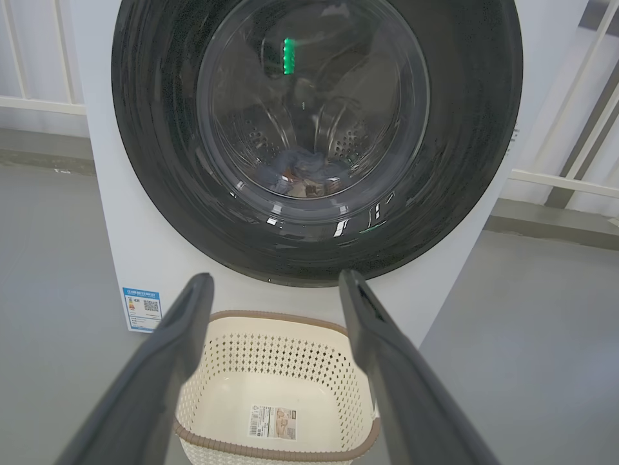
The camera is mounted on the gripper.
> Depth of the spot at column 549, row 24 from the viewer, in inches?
~13.8 in.
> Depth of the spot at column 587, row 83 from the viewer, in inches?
~48.3 in.
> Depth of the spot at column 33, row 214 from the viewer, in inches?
~33.4 in.
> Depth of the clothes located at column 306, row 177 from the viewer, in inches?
~18.2 in.
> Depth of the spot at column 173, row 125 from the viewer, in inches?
~15.1 in.
